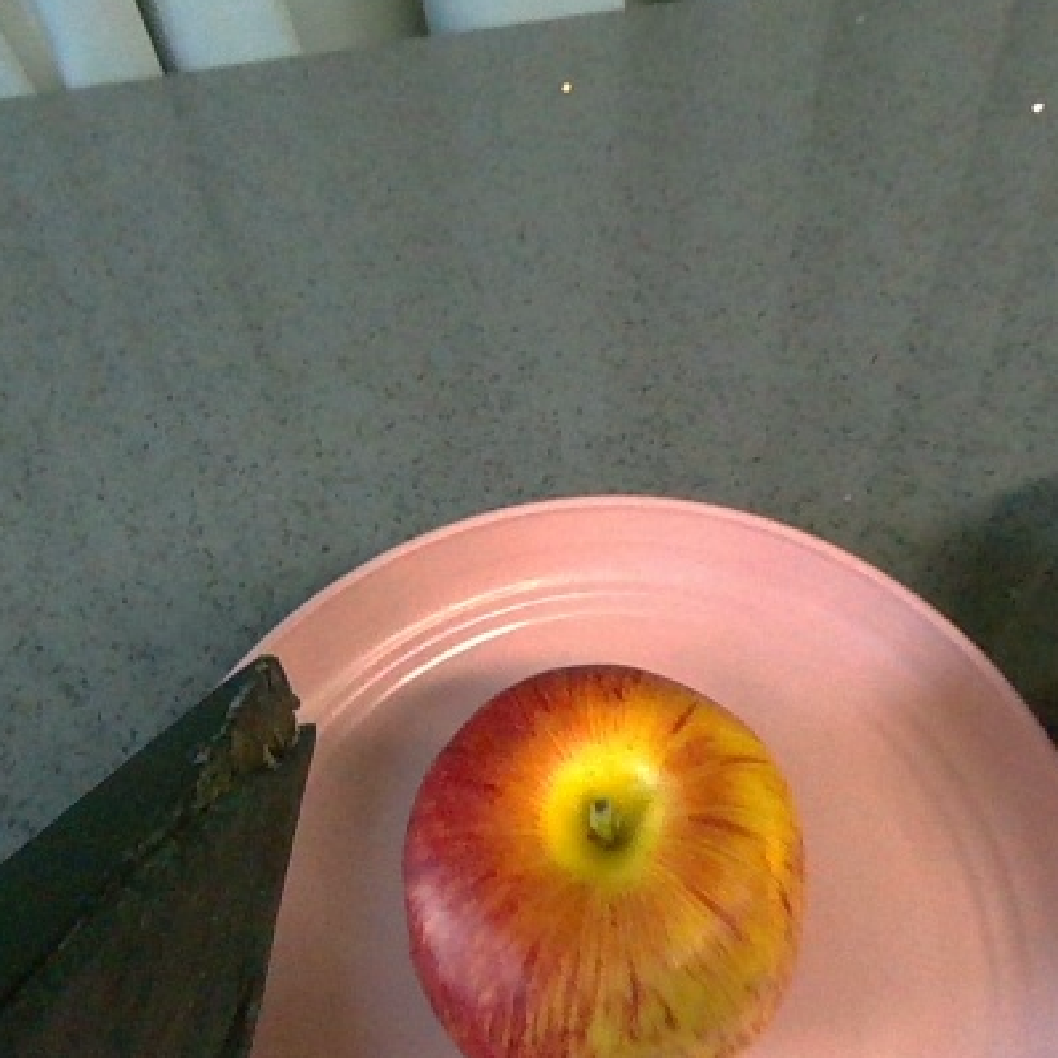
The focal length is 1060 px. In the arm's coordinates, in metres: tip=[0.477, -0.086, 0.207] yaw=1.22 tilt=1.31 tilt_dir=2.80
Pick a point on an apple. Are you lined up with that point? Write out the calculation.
Apple: at (602, 844)
Where the gripper would land, going straight down: (675, 966)
Gap right in the picture ≈ -0.011 m
Gap up in the picture ≈ 0.018 m
Picture right, in the arm's axes = (cos(yaw), sin(yaw)) = (cos(1.22), sin(1.22)) = (0.344, 0.939)
Picture up, in the arm's axes = (-sin(yaw), cos(yaw)) = (-0.939, 0.344)
Move = gap right * picture right + gap up * picture up = -0.011 * (0.344, 0.939) + 0.018 * (-0.939, 0.344) = (-0.021, -0.004) m
Goal = tip + move = (0.477, -0.086) + (-0.021, -0.004) = (0.456, -0.090) m
Length of the move = sqrt((-0.021)^2 + (-0.004)^2) = 0.021 m
Lined up (within 0.02 m)? 0.021 >= 0.02, so no
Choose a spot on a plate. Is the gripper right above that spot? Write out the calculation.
Plate: at (968, 931)
Where the gripper would land, going straight down: (675, 966)
Gap right in the picture ≈ 0.064 m
Gap up in the picture ≈ 0.027 m
Picture right, in the arm's axes = (cos(yaw), sin(yaw)) = (cos(1.22), sin(1.22)) = (0.344, 0.939)
Picture up, in the arm's axes = (-sin(yaw), cos(yaw)) = (-0.939, 0.344)
Move = gap right * picture right + gap up * picture up = 0.064 * (0.344, 0.939) + 0.027 * (-0.939, 0.344) = (-0.003, 0.069) m
Goal = tip + move = (0.477, -0.086) + (-0.003, 0.069) = (0.474, -0.017) m
Length of the move = sqrt((-0.003)^2 + 0.069^2) = 0.069 m
Lined up (within 0.02 m)? 0.069 >= 0.02, so no
